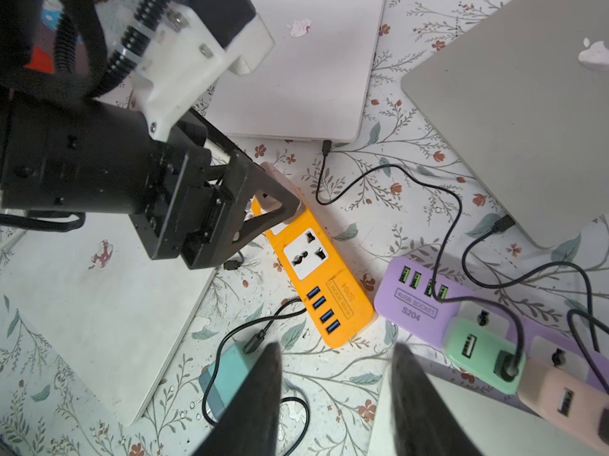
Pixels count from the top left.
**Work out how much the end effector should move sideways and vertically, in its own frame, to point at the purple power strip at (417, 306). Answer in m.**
Right 0.064 m; down 0.085 m.

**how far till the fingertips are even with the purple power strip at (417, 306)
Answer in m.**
Roughly 0.106 m.

